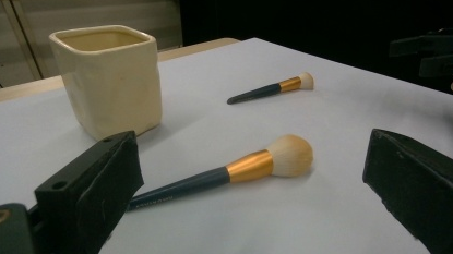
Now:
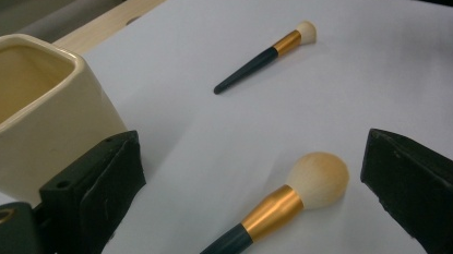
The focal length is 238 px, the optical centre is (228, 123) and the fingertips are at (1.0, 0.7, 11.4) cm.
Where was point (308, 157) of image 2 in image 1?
[284, 136]
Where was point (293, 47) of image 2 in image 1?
[293, 88]
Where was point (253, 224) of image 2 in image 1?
[233, 166]
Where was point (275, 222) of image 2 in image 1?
[249, 171]
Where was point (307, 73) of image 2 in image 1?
[301, 105]
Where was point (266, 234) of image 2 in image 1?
[241, 181]
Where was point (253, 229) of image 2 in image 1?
[233, 170]
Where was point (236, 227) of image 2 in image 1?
[220, 168]
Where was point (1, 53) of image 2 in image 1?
[107, 34]
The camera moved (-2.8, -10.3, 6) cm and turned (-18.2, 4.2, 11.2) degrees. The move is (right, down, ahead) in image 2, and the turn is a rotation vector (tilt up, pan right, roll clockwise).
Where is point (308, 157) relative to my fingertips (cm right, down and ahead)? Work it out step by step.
Match in image 1: (284, 136)
Lens distortion: small
Without the rotation = (284, 136) rotated by (18.2, -4.2, -11.2) degrees = (262, 50)
Shift in y = 50 − 157 = -107 px
Pixels from centre = 50 − 123 = -73 px
Depth = (focal length × move down − pixels from centre × move ahead) / shift = (238 × (-10.3) − (-73) × 6) / (-107) = (-2451.4 − (-438)) / (-107) = -2013.4 / (-107) = 18.8 cm
Right of the camera = (x − centre x) × depth / focal length = (308 − 228) × 18.8 / 238 = 6.3 cm
Down from the camera = (y − centre y) × depth / focal length = (157 − 123) × 18.8 / 238 = 2.7 cm
From the fingertips = (right, down, depth) − fingertips = (6.3, 2.7, 18.8) − (1.0, 0.7, 11.4) = (5.3, 2.0, 7.4) cm
If I closed now, would that point be between the fingertips? no
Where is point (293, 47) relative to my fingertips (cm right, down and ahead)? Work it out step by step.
Match in image 1: (293, 88)
Lens distortion: small
Without the rotation = (293, 88) rotated by (18.2, -4.2, -11.2) degrees = (264, -6)
Shift in y = -6 − 47 = -53 px
Pixels from centre = -6 − 123 = -129 px
Depth = (focal length × move down − pixels from centre × move ahead) / shift = (238 × (-10.3) − (-129) × 6) / (-53) = (-2451.4 − (-774)) / (-53) = -1677.4 / (-53) = 31.6 cm
Right of the camera = (x − centre x) × depth / focal length = (293 − 228) × 31.6 / 238 = 8.6 cm
Down from the camera = (y − centre y) × depth / focal length = (47 − 123) × 31.6 / 238 = -10.1 cm
From the fingertips = (right, down, depth) − fingertips = (8.6, -10.1, 31.6) − (1.0, 0.7, 11.4) = (7.6, -10.8, 20.2) cm
If I closed now, would that point be between the fingertips? no
